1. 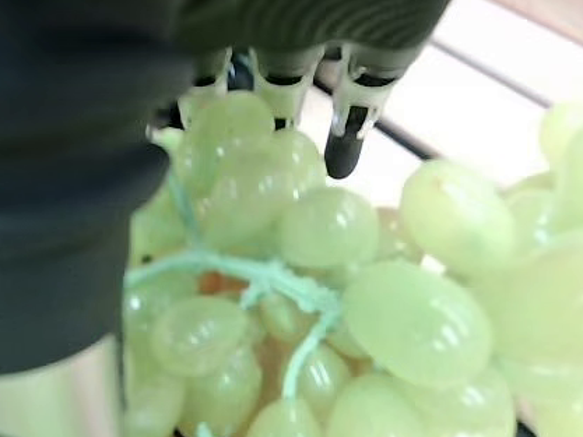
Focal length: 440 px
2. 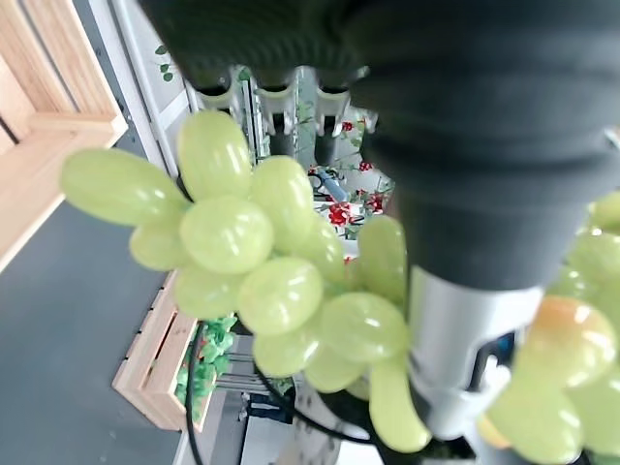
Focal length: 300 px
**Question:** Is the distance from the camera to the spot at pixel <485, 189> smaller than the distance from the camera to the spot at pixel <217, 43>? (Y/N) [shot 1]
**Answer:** N.

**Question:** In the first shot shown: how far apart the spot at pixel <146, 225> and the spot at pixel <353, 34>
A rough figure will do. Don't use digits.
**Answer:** Seven centimetres.

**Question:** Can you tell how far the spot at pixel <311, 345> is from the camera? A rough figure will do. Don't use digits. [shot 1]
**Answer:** Twelve centimetres.

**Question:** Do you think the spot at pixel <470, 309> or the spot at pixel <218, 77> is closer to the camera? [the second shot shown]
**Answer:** The spot at pixel <470, 309>.

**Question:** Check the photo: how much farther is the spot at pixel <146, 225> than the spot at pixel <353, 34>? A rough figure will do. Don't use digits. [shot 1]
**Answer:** Three centimetres.

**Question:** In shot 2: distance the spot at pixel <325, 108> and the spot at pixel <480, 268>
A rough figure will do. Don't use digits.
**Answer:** Twelve centimetres.

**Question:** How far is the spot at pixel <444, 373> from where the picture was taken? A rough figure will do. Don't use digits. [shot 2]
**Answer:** Eight centimetres.

